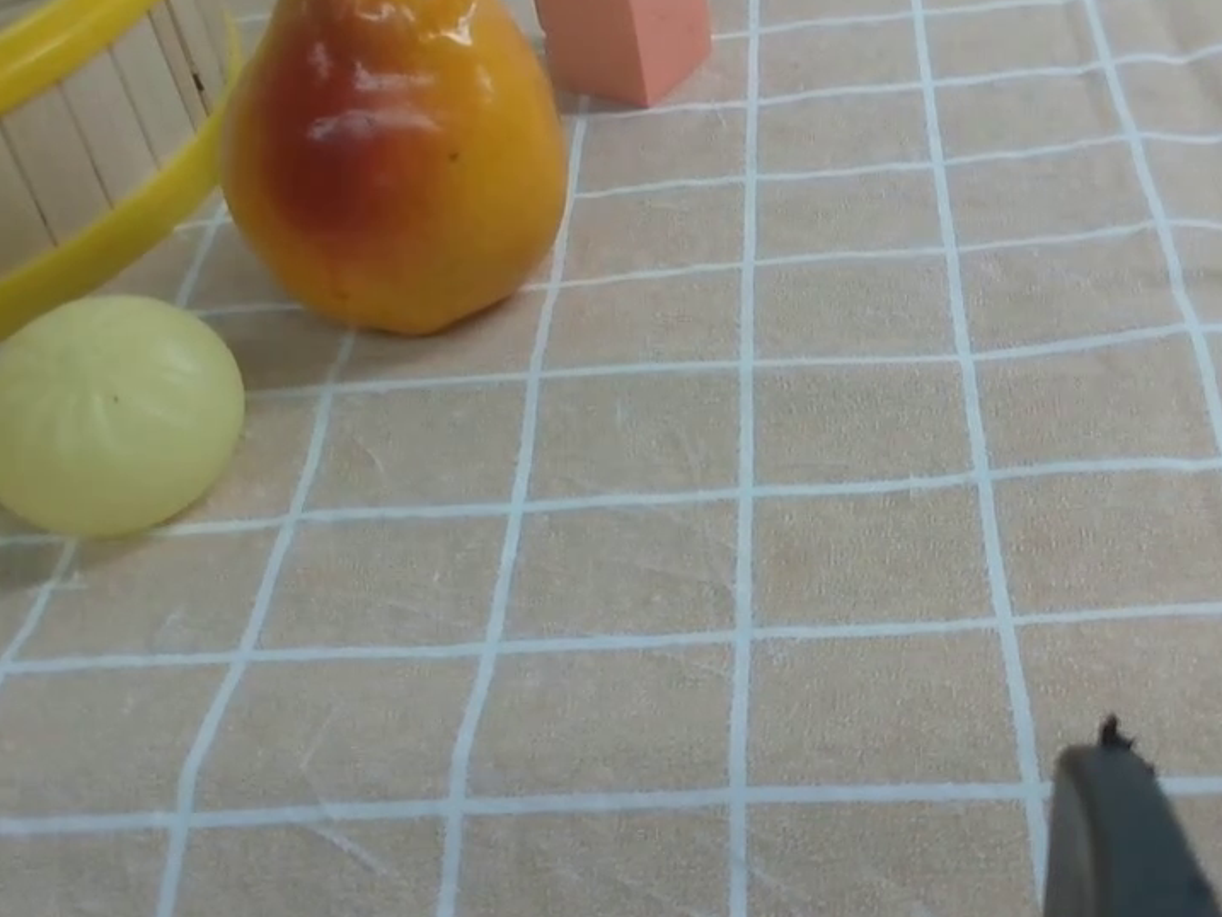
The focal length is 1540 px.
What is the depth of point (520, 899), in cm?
25.5
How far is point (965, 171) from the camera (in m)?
0.392
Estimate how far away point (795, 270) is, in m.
0.371
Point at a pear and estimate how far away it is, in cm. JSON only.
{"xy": [389, 133], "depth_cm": 32.4}
